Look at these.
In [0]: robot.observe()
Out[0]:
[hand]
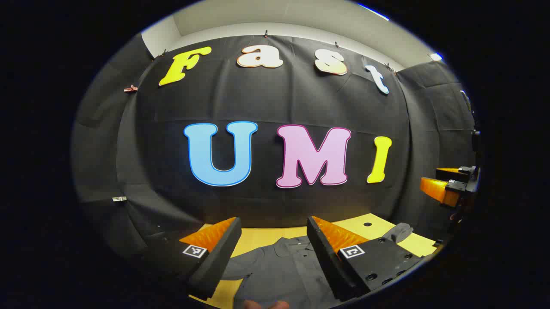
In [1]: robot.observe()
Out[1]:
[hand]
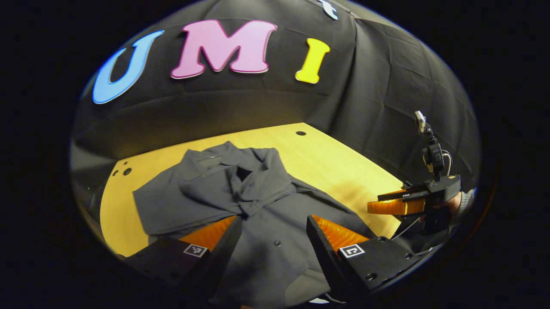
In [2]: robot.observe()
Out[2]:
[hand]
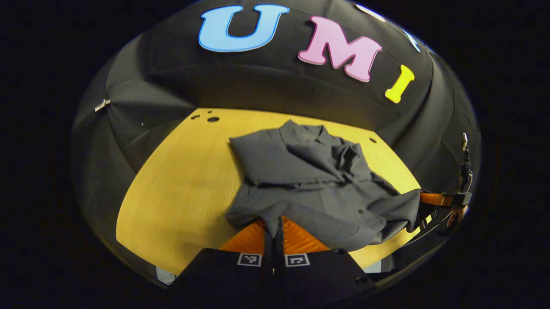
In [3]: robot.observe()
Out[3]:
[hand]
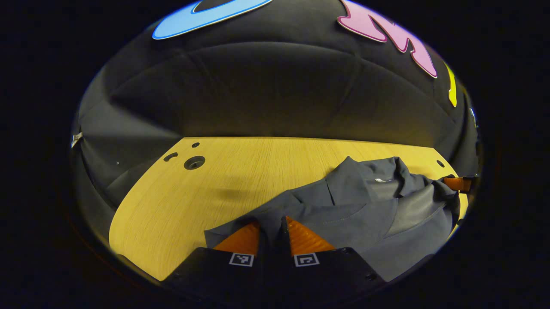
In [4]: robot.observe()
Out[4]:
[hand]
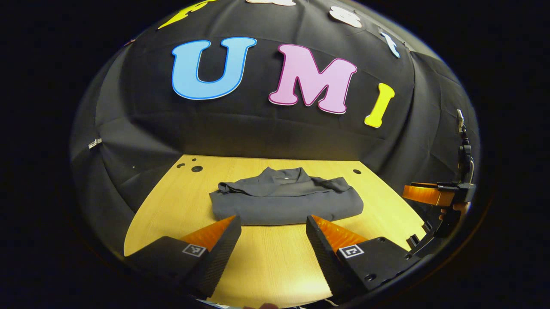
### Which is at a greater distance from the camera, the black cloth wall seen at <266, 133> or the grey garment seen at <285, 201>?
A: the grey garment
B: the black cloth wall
B

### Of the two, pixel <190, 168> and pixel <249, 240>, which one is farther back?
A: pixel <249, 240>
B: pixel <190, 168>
B

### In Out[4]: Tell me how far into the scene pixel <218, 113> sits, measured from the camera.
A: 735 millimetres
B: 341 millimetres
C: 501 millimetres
C

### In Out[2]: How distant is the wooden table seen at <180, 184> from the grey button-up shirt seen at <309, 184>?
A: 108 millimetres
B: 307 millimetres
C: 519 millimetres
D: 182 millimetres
B

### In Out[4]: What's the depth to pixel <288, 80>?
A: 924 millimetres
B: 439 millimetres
B

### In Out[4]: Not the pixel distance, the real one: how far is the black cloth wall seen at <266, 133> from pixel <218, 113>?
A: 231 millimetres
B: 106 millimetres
A

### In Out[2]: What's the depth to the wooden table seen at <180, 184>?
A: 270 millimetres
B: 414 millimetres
A

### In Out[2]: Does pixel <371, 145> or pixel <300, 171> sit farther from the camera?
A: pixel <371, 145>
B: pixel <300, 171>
A

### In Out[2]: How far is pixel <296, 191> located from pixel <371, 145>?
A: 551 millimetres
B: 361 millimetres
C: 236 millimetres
A

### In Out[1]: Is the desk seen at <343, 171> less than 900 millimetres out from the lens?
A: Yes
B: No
A

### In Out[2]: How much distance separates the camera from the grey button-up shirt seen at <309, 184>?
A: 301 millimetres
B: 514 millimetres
A

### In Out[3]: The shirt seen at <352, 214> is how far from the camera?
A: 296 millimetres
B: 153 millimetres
B

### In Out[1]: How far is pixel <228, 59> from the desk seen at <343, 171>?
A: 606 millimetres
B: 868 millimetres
A

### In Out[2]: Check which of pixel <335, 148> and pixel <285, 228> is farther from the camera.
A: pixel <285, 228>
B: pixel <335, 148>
B

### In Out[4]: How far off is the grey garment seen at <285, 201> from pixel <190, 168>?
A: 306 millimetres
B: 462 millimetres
B

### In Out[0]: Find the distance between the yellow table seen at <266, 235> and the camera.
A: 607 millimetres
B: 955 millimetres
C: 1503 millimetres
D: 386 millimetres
A

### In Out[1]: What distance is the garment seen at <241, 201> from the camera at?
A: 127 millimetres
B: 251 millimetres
B

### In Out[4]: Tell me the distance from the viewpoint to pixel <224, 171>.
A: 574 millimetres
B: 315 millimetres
A

